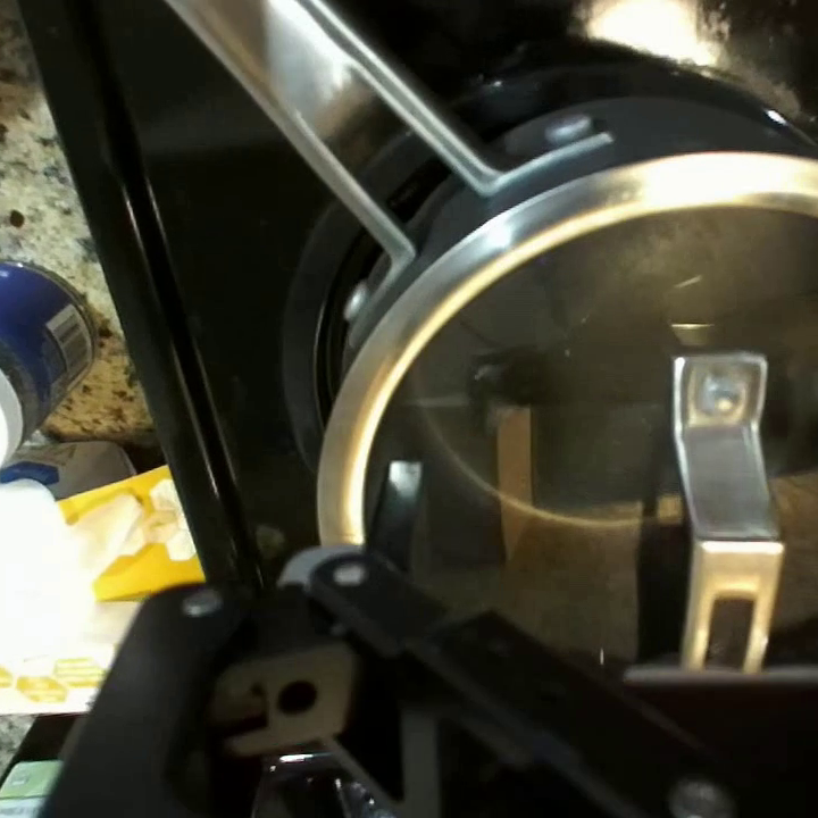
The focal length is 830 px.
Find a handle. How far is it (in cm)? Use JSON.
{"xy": [728, 484], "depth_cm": 16.7}
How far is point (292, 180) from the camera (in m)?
0.29
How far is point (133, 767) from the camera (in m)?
0.08
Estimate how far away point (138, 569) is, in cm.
37.3
